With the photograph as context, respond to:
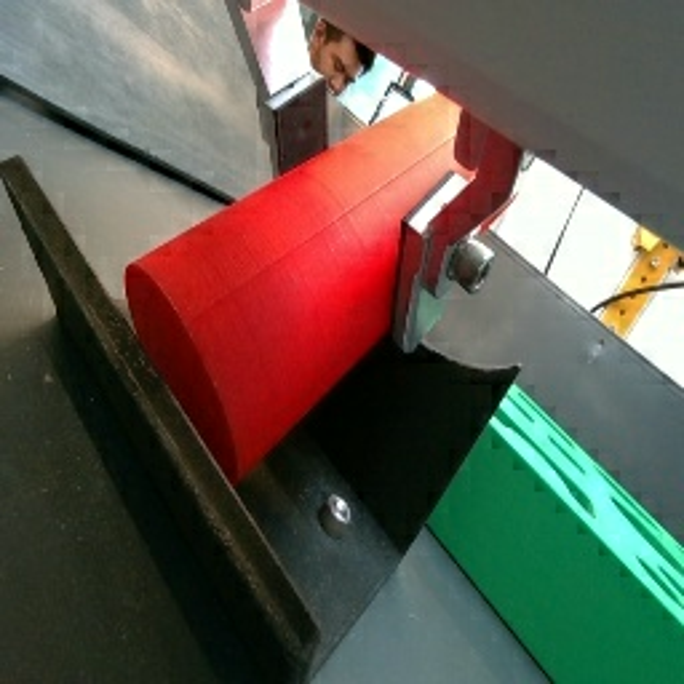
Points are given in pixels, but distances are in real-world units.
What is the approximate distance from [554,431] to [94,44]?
1.332 ft

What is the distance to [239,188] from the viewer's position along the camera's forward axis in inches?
16.40

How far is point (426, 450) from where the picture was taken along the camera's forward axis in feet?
0.504

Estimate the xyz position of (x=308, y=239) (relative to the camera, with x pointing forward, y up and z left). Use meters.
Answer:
(0.107, 0.020, 0.007)

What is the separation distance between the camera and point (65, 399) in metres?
0.117

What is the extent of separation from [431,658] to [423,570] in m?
0.036

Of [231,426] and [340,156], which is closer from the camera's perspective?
[231,426]

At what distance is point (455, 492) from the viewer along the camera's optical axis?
196 millimetres

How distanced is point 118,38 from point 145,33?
3.0 cm

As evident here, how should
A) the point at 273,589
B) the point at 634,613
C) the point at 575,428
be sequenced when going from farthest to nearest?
the point at 575,428
the point at 634,613
the point at 273,589

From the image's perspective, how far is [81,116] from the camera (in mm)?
275

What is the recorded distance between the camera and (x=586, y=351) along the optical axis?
0.512m

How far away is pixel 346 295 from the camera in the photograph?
0.365 ft

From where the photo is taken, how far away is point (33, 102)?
256mm

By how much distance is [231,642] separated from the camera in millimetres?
98

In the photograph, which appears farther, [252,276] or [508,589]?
[508,589]

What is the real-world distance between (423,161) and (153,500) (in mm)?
109

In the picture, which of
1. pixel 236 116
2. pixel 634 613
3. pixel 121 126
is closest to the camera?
pixel 634 613

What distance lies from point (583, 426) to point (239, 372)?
522mm

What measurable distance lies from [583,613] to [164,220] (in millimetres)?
274

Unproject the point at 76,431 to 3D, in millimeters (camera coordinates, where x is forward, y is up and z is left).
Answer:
(112, -18, 70)

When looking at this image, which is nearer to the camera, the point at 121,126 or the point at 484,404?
the point at 484,404

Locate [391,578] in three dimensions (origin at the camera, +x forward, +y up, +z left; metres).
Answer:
(0.157, -0.067, -0.022)
